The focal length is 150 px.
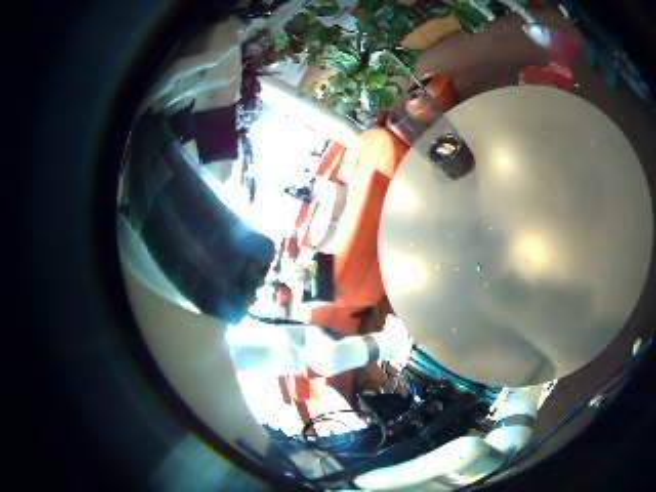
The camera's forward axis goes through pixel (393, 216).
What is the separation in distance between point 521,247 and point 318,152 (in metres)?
6.080

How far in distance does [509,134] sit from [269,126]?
5872 mm

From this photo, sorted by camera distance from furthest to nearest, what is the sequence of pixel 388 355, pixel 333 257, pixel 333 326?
pixel 333 326 > pixel 333 257 > pixel 388 355

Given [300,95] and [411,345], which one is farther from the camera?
[300,95]

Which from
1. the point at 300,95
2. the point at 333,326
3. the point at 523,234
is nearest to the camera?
the point at 523,234

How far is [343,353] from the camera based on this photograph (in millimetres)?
300

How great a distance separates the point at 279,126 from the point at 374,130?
412.1 centimetres

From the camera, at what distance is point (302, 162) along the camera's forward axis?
15.345 ft

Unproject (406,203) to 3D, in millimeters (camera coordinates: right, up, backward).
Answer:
(48, 47, -558)

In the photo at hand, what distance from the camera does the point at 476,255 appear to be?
0.331 metres

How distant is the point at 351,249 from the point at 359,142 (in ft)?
6.448

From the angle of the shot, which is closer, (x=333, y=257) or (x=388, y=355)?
(x=388, y=355)

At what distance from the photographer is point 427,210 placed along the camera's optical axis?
0.481 metres

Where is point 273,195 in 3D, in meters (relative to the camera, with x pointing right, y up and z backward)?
(-3.935, 0.688, -4.206)

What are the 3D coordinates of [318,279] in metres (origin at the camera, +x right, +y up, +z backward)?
(-0.512, -0.430, -0.939)

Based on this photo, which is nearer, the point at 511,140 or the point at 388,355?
the point at 511,140

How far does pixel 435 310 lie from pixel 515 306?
194mm

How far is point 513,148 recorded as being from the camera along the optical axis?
324mm

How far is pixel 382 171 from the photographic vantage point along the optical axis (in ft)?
4.745

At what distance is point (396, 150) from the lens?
1474mm

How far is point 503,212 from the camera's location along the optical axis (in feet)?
1.026

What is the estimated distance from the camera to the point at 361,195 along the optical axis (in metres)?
1.087

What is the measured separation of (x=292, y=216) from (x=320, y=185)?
5.190 feet
